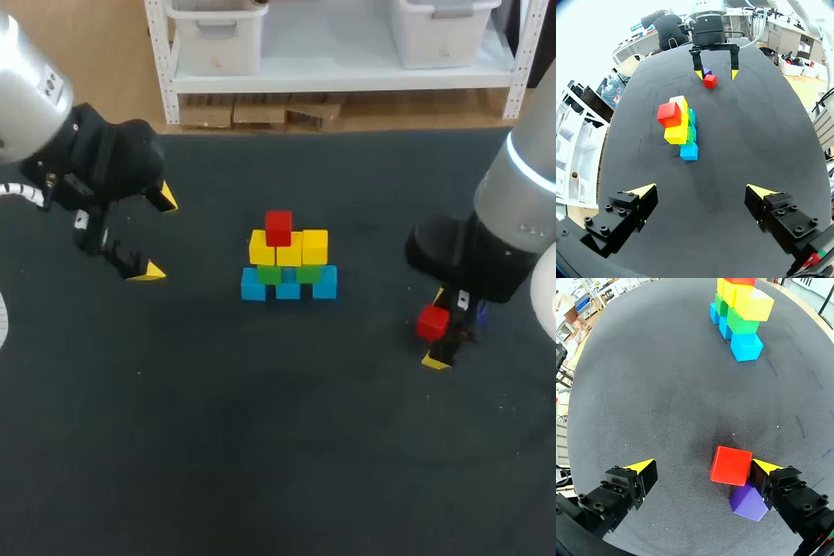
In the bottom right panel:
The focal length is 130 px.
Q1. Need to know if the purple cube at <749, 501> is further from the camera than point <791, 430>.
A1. no

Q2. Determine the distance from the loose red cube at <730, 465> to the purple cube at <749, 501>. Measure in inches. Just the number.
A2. 1.5

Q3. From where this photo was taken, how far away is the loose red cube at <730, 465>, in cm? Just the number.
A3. 9.8

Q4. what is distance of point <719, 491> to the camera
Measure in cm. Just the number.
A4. 12.0

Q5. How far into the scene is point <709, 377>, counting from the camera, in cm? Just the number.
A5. 15.2

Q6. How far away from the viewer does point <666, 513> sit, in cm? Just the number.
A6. 11.9

